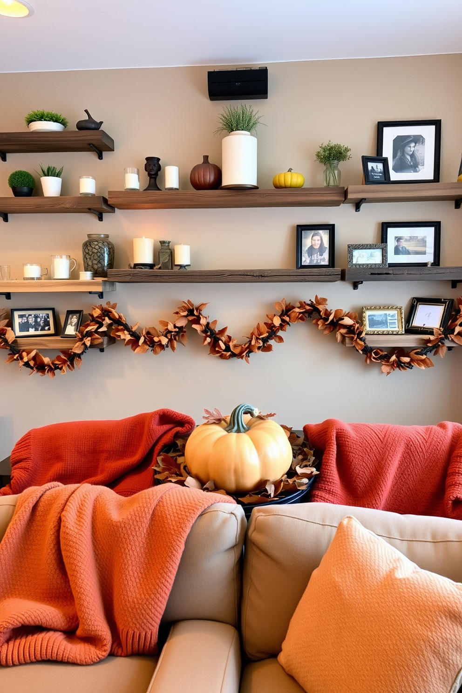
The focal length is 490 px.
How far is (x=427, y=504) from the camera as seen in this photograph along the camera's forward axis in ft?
4.56

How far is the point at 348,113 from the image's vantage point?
274 cm

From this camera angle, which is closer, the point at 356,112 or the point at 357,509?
the point at 357,509

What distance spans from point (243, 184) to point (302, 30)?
2.51 ft

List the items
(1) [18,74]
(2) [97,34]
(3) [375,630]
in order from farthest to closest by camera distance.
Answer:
(1) [18,74] > (2) [97,34] > (3) [375,630]

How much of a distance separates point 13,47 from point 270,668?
2938 mm

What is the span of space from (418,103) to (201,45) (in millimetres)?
1214

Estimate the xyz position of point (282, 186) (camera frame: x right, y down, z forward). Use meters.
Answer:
(0.28, -0.86, 2.66)

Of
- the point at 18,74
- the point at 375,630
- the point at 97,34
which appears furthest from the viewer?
the point at 18,74

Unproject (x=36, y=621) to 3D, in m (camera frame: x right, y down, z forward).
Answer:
(-0.44, 0.62, 1.12)

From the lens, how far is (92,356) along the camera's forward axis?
2977mm

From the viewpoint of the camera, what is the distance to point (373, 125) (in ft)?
8.98

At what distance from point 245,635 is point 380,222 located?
7.49 feet

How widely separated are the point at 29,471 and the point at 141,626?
0.65 meters

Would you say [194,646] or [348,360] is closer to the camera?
[194,646]

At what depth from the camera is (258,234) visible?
2.84 m

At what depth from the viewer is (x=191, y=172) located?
2707 millimetres

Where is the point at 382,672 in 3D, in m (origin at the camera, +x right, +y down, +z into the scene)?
(0.28, 0.59, 0.90)

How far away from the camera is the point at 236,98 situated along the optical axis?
274cm

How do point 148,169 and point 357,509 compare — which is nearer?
point 357,509

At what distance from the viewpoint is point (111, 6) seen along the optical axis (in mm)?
2145

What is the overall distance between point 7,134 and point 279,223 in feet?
5.14

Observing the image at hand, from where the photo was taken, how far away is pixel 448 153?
2.72 meters
